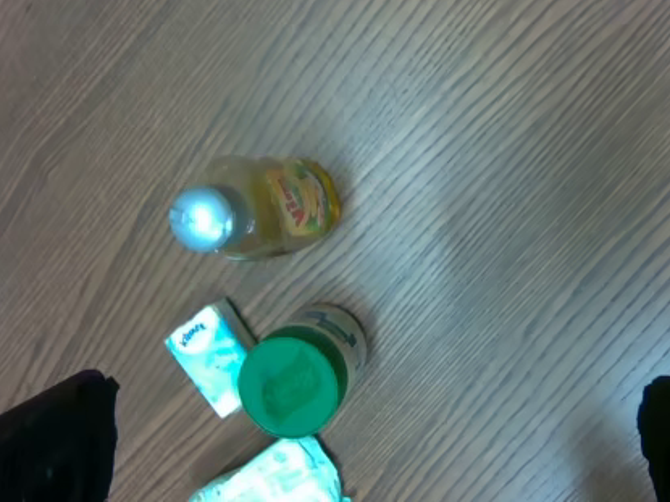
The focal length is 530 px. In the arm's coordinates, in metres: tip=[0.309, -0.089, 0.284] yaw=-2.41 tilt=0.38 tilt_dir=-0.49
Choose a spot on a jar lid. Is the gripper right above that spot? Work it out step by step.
Jar lid: pixel (286, 378)
Going straight down, the gripper lands at: (447, 228)
Error right in the image ≈ -0.097 m
Error up in the image ≈ -0.087 m
Image right, in the arm's axes = (cos(yaw), sin(yaw)) = (cos(-2.41), sin(-2.41)) = (-0.744, -0.668)
Image up, in the arm's axes = (-sin(yaw), cos(yaw)) = (0.668, -0.744)
Move = error right · image right + error up · image up = -0.097 · (-0.744, -0.668) + (-0.087) · (0.668, -0.744) = (0.014, 0.130) m
Target = tip + move = (0.309, -0.089) + (0.014, 0.130) = (0.323, 0.041) m
Length of the move = √(0.014² + 0.130²) = 0.131 m
Lined up (within 0.02 m)? 0.131 ≥ 0.02, so no
